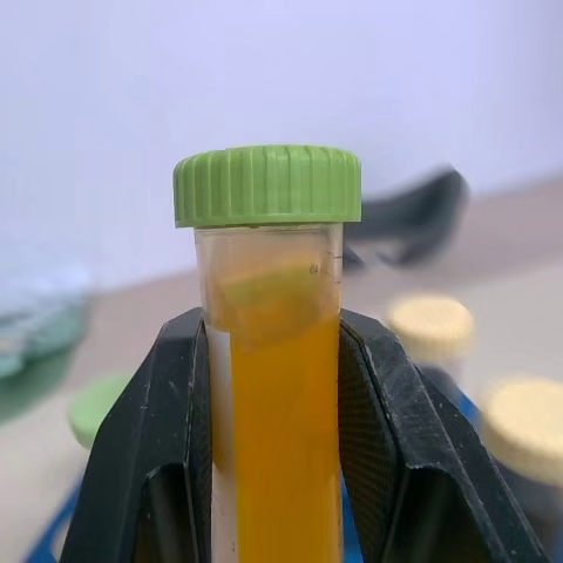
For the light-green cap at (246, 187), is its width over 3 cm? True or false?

false

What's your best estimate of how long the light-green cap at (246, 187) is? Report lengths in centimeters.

3.2 cm

